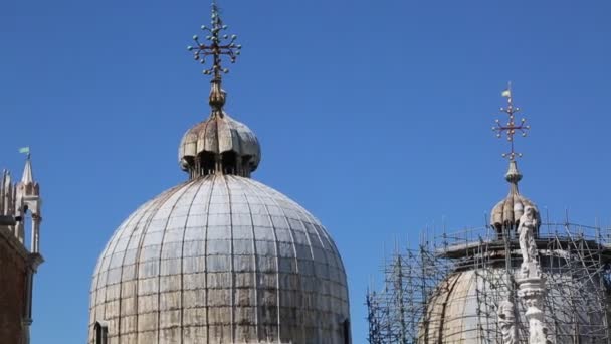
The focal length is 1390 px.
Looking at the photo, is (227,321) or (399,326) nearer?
(227,321)

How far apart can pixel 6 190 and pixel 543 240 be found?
30.1 meters

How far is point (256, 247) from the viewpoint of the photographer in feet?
202

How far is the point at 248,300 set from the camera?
6041 centimetres

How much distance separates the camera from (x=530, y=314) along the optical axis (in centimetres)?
3628

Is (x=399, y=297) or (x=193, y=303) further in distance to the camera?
(x=399, y=297)

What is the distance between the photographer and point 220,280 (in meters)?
60.7

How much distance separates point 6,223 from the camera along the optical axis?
4141 cm

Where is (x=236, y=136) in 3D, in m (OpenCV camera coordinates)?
(-3.30, -1.71, 66.44)

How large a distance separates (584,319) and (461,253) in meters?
7.83

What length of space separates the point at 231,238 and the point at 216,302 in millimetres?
3046

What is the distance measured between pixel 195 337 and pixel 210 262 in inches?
135

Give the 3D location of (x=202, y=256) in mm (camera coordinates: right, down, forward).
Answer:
(-4533, 3737, 61062)

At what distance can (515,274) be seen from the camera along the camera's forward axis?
6656cm

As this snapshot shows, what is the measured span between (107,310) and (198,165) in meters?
8.67

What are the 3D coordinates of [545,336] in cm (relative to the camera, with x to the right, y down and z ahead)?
(627, 430, 3631)

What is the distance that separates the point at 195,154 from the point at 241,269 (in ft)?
26.0

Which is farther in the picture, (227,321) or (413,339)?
(413,339)

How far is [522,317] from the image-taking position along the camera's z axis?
6481cm

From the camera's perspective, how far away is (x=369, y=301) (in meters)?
72.4

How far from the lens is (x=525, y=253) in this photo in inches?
1458
